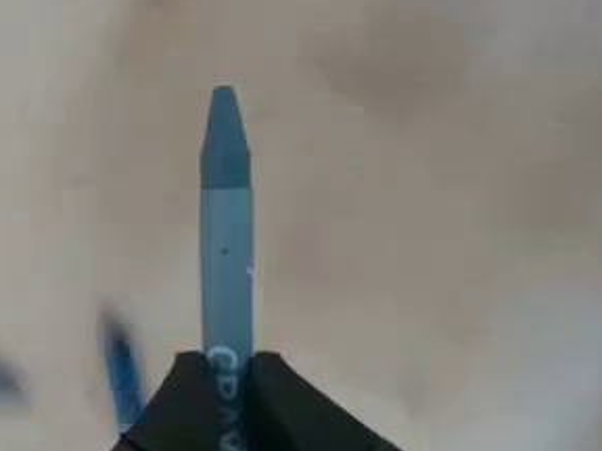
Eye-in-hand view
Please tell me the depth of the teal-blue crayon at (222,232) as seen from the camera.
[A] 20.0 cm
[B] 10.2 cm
[B]

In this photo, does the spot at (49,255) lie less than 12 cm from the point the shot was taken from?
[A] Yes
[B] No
[B]

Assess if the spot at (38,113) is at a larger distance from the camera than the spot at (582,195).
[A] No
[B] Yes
[A]

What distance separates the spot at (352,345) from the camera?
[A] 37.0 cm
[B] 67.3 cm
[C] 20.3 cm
[C]

